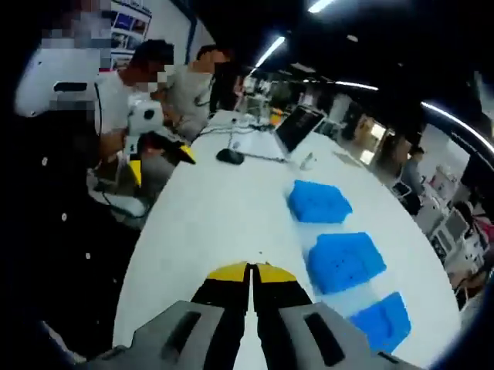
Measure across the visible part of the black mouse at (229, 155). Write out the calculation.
Real span ~ 9.3 cm
Opposite edges: (218, 152), (243, 161)
Span in pixels = sqrt((243 - 218)**2 + (161 - 152)**2) = 27 px
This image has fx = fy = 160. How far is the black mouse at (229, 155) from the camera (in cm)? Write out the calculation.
Distance from the camera = focal length * real span / span in pixels = 160 * 9.3 / 27 = 55.1 cm
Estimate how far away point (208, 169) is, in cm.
49.6
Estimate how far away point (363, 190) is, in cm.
67.1
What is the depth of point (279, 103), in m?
4.843
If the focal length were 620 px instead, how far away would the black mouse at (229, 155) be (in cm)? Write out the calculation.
Distance from the camera = focal length * real span / span in pixels = 620 * 9.3 / 27 = 213.6 cm
